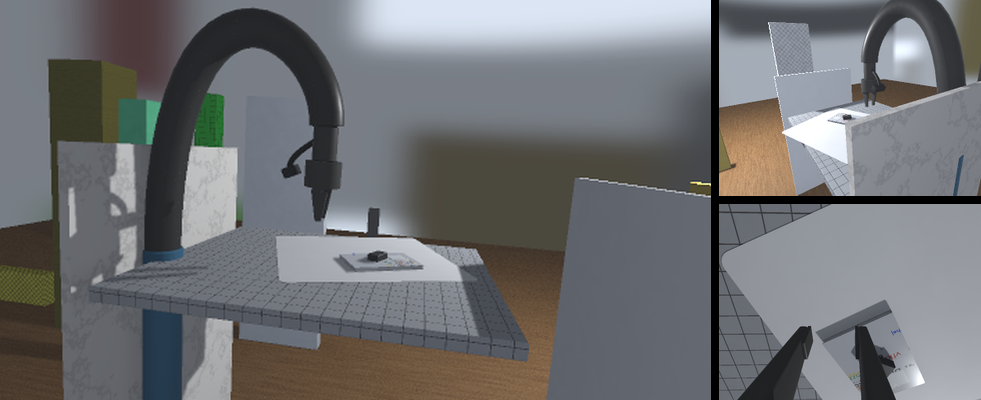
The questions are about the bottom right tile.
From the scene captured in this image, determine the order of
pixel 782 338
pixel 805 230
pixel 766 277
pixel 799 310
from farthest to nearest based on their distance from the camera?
pixel 782 338 → pixel 799 310 → pixel 766 277 → pixel 805 230

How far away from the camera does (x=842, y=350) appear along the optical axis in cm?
24.5

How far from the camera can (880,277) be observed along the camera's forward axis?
0.204m

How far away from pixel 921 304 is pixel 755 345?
26.9 cm

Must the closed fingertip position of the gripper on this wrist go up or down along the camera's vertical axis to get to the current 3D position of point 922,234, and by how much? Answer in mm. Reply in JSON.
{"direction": "up", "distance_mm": 105}

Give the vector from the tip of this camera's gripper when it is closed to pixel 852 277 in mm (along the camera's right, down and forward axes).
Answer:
(15, -56, 91)

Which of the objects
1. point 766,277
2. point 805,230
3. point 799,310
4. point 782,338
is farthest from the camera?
point 782,338

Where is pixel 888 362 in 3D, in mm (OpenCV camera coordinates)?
(62, 99, 245)

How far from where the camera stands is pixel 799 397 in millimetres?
308

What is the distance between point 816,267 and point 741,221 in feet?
0.315

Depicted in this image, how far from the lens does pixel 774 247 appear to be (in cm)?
18.4

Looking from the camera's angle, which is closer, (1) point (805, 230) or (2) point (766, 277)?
(1) point (805, 230)

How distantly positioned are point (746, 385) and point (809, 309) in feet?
0.701

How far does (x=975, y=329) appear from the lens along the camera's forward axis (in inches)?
9.68

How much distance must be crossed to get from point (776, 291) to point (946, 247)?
229 mm

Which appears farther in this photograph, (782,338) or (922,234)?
(782,338)

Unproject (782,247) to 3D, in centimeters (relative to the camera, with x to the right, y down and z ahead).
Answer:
(-8.2, -6.6, 18.5)

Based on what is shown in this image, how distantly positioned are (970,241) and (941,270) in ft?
0.147

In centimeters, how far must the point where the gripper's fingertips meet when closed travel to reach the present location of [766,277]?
14.3

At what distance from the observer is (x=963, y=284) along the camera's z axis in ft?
0.695

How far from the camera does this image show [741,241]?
0.181 meters

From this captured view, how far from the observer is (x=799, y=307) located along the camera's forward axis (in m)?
0.220

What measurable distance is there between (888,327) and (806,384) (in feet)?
0.646

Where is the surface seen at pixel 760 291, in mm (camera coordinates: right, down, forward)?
(-122, -14, 208)

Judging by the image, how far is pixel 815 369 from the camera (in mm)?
275
